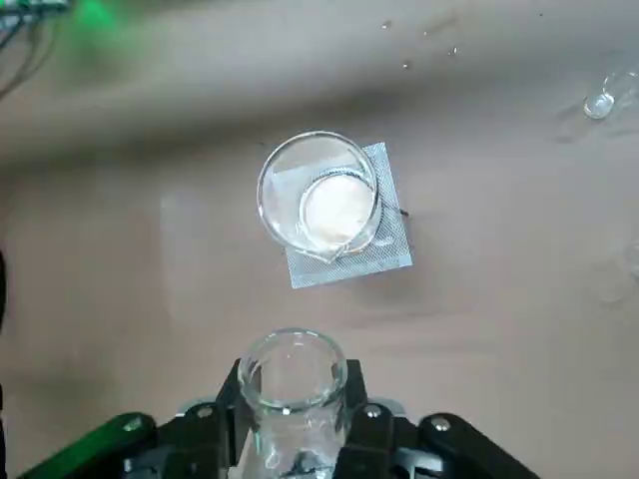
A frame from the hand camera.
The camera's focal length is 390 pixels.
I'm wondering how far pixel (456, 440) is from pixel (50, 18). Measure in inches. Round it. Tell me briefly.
Measured in 3D, the distance from pixel (50, 18) to pixel (456, 440) is 33 in.

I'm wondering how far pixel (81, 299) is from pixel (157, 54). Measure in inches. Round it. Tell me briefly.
Measured in 3D, the distance from pixel (157, 54) to pixel (81, 299) is 16 in.

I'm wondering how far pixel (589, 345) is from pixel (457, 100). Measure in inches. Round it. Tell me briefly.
Measured in 3D, the distance from pixel (457, 100) to pixel (589, 345) is 14 in.

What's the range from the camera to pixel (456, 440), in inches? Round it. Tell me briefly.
Pixel (456, 440) appears at a camera distance of 4 in.

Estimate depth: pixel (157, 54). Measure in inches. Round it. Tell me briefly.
The distance between the lens and pixel (157, 54) is 24 in.

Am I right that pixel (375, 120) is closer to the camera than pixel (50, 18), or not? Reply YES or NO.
YES

